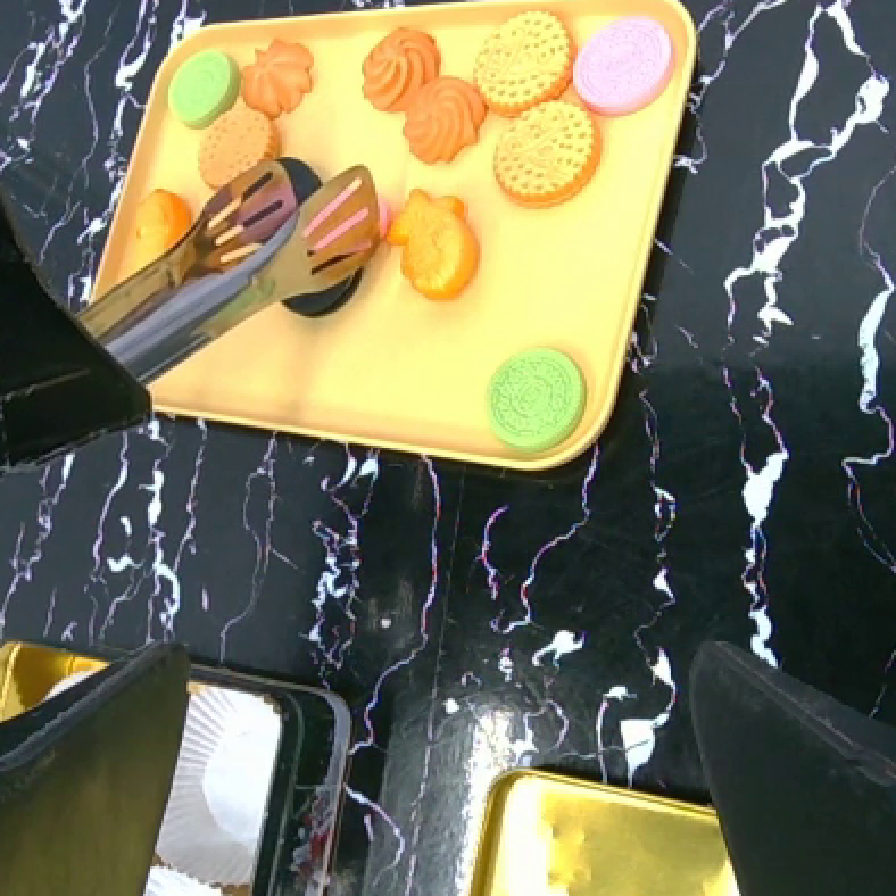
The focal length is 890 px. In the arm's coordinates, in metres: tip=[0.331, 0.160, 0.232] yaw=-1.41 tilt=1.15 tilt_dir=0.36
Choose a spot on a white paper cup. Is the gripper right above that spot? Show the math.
White paper cup: pixel (233, 726)
Where the gripper would land: (677, 720)
Error right in the image ≈ -0.190 m
Error up in the image ≈ 0.001 m
Image right, in the arm's axes = (cos(yaw), sin(yaw)) = (cos(-1.41), sin(-1.41)) = (0.160, -0.987)
Image up, in the arm's axes = (-sin(yaw), cos(yaw)) = (0.987, 0.160)
Move = error right · image right + error up · image up = -0.190 · (0.160, -0.987) + 0.001 · (0.987, 0.160) = (-0.029, 0.188) m
Target = tip + move = (0.331, 0.160) + (-0.029, 0.188) = (0.302, 0.348) m
Distance to move = √((-0.029)² + 0.188²) = 0.190 m
Lined up (within 0.02 m)? 0.190 ≥ 0.02, so no
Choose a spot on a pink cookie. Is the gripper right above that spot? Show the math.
Pink cookie: pixel (626, 62)
Where the gripper would land: (677, 720)
Error right in the image ≈ 0.001 m
Error up in the image ≈ 0.283 m
Image right, in the arm's axes = (cos(yaw), sin(yaw)) = (cos(-1.41), sin(-1.41)) = (0.160, -0.987)
Image up, in the arm's axes = (-sin(yaw), cos(yaw)) = (0.987, 0.160)
Move = error right · image right + error up · image up = 0.001 · (0.160, -0.987) + 0.283 · (0.987, 0.160) = (0.279, 0.044) m
Target = tip + move = (0.331, 0.160) + (0.279, 0.044) = (0.610, 0.204) m
Distance to move = √(0.279² + 0.044²) = 0.282 m
Lined up (within 0.02 m)? 0.282 ≥ 0.02, so no
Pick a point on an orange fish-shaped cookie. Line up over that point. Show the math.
Orange fish-shaped cookie: pixel (433, 237)
Where the gripper would land: (677, 720)
Error right in the image ≈ -0.089 m
Error up in the image ≈ 0.215 m
Image right, in the arm's axes = (cos(yaw), sin(yaw)) = (cos(-1.41), sin(-1.41)) = (0.160, -0.987)
Image up, in the arm's axes = (-sin(yaw), cos(yaw)) = (0.987, 0.160)
Move = error right · image right + error up · image up = -0.089 · (0.160, -0.987) + 0.215 · (0.987, 0.160) = (0.198, 0.122) m
Target = tip + move = (0.331, 0.160) + (0.198, 0.122) = (0.529, 0.282) m
Distance to move = √(0.198² + 0.122²) = 0.233 m
Lined up already (within 0.02 m)? 0.233 ≥ 0.02, so no
